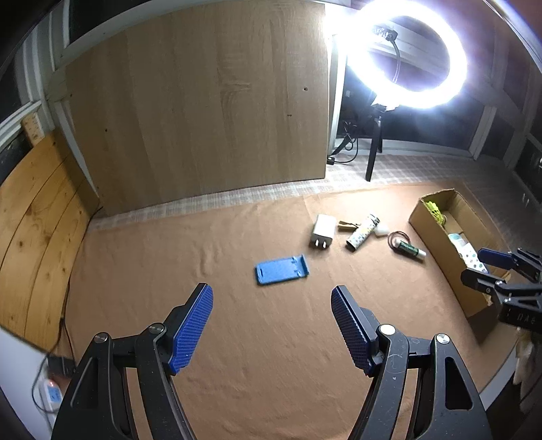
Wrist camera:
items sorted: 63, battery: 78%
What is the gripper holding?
Nothing
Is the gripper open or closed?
The gripper is open.
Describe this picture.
Black gripper fingers reach over a brown tabletop with a few small objects, an open box on the right, and a lit ring light at the back.
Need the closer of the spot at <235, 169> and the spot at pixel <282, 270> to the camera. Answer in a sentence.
Measured from the camera, the closer of the spot at <235, 169> and the spot at pixel <282, 270> is the spot at pixel <282, 270>.
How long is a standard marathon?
About 42.2 kilometres
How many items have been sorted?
63 items have been sorted.
